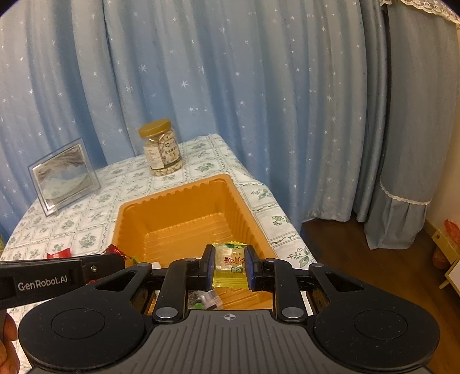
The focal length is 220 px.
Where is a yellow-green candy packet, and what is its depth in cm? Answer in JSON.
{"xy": [231, 262], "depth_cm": 12.8}
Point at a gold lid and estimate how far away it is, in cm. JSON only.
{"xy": [155, 128], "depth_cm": 51.8}
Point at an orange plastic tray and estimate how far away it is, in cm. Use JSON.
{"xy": [178, 195], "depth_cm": 38.5}
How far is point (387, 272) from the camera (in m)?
0.952
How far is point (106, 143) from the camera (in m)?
0.714
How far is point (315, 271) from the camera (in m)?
0.081
